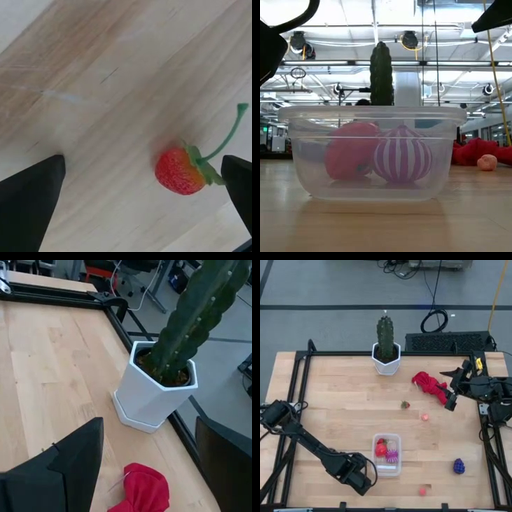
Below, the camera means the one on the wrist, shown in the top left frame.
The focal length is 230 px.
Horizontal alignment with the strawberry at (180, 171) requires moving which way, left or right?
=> right
